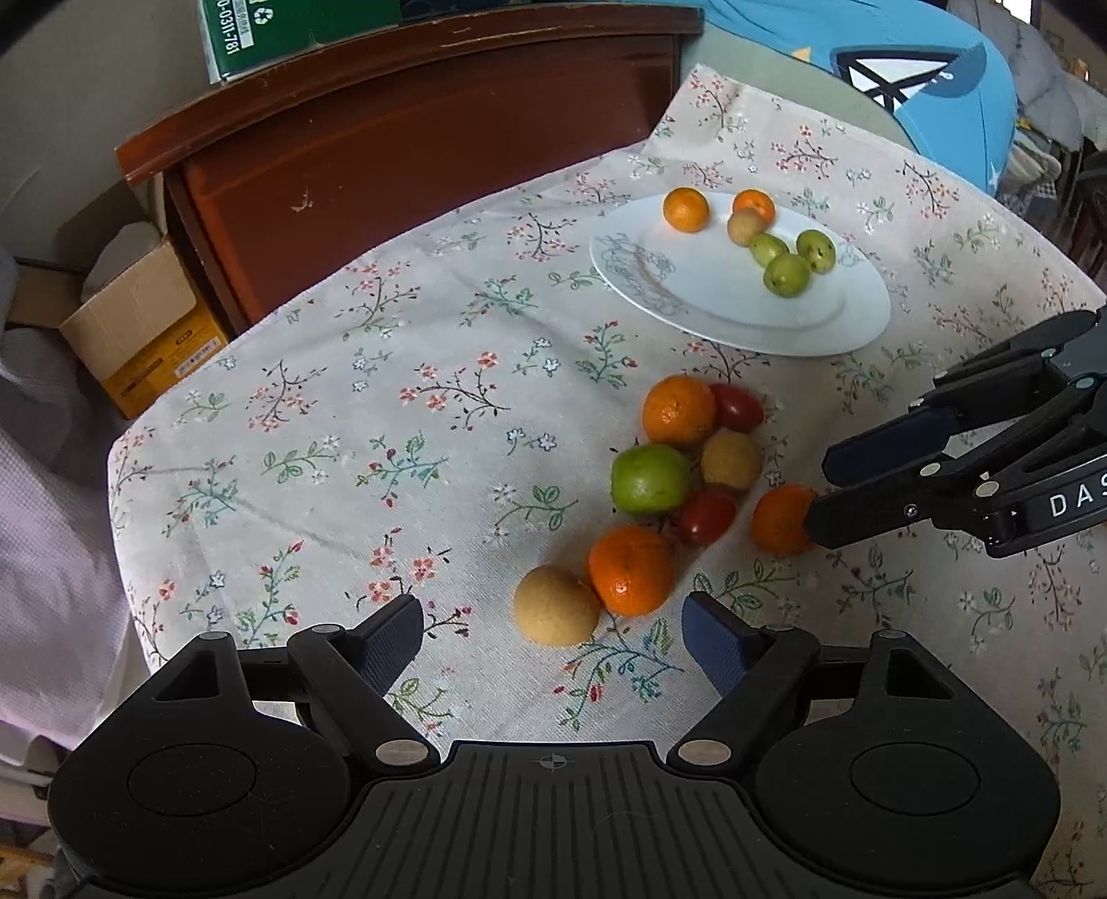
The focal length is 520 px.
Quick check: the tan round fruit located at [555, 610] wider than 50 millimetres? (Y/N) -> N
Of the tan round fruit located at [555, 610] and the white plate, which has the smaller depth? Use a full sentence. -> Of the tan round fruit located at [555, 610] and the white plate, the shallower in depth is the tan round fruit.
